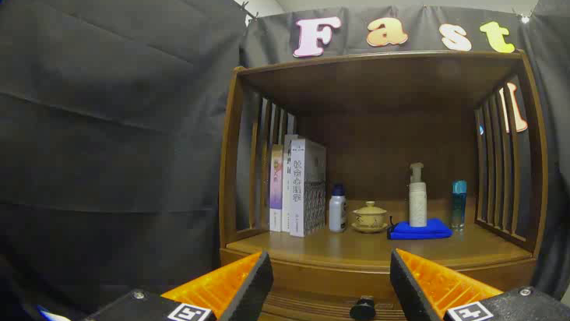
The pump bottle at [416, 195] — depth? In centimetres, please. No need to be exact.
55 centimetres.
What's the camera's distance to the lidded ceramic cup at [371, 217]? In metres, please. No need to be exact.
0.56 metres.
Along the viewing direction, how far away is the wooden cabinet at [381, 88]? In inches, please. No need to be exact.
20 inches.
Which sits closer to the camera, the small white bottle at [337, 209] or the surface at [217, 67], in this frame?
The small white bottle at [337, 209].
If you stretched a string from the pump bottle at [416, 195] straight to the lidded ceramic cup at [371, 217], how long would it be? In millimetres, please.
132 millimetres.
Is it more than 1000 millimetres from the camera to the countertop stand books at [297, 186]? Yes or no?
No.
